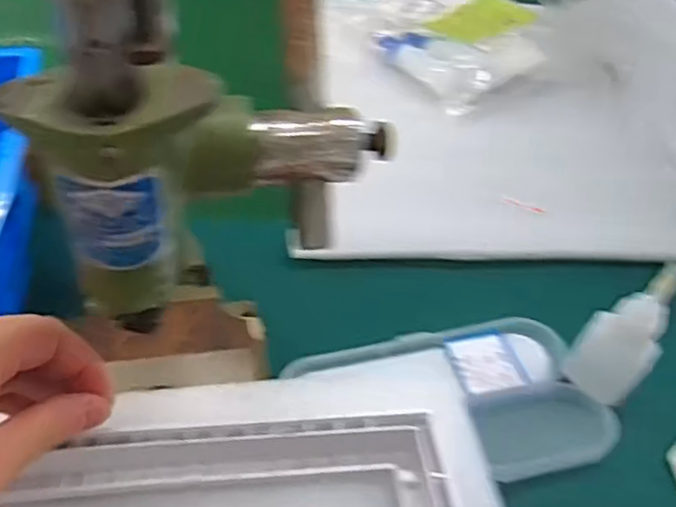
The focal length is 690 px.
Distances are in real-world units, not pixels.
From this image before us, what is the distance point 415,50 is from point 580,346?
30.9 centimetres

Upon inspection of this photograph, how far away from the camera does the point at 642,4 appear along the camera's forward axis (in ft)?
1.840

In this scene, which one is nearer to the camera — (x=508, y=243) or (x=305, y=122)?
(x=305, y=122)

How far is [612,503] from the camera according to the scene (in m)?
0.399

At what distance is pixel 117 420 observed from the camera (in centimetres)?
32.4

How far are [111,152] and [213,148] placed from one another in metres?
0.050

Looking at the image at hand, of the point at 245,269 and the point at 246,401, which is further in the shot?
the point at 245,269

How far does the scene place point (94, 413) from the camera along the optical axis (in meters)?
0.293

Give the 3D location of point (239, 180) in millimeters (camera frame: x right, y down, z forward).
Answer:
(-38, -28, 256)

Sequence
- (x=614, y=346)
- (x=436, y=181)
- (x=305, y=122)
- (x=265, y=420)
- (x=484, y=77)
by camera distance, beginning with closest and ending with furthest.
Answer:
(x=305, y=122)
(x=265, y=420)
(x=614, y=346)
(x=436, y=181)
(x=484, y=77)

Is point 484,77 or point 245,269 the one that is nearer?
point 245,269

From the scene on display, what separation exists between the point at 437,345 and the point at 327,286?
0.081m

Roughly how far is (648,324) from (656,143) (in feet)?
0.694

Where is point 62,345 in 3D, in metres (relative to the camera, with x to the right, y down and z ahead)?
(-0.119, 0.039, 0.289)

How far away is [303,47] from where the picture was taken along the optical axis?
260 mm

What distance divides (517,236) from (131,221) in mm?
326

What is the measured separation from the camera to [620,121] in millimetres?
573

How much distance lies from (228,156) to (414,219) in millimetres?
264

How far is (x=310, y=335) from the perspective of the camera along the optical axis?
17.96 inches

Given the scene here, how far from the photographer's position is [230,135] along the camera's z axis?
244mm

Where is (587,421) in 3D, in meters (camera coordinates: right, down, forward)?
(0.137, 0.092, 0.417)

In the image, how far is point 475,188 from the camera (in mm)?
521

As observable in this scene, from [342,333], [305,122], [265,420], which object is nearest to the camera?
[305,122]
